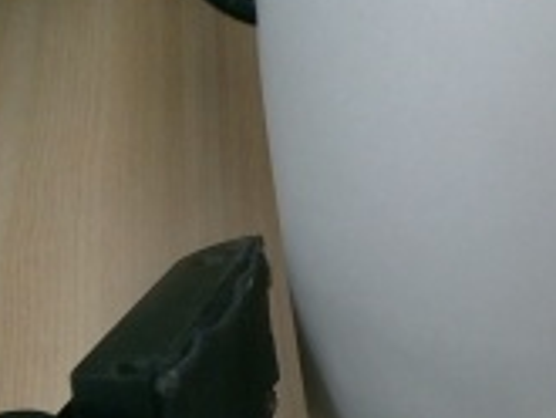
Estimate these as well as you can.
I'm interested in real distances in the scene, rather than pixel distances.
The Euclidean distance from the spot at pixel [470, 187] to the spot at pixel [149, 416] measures 0.033 metres.
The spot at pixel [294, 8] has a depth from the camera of 0.068 metres.
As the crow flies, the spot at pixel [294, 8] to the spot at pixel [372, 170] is 0.017 metres.
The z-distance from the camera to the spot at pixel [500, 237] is 0.060 metres.
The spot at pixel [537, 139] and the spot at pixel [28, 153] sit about 0.217 metres from each other.
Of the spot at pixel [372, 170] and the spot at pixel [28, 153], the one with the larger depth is the spot at pixel [28, 153].
